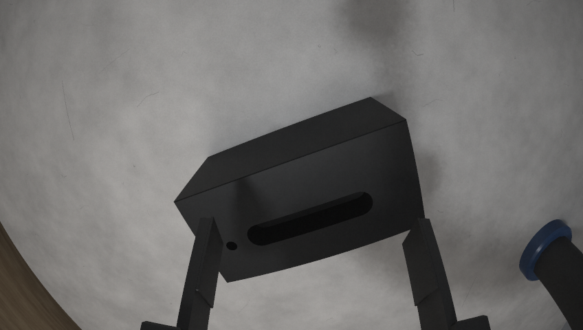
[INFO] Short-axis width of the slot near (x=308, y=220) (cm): 1.5
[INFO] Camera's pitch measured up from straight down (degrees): 23
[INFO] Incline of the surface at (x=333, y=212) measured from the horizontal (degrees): 90
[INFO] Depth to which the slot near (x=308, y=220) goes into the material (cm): 1.9
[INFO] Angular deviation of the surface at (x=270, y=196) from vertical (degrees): 90
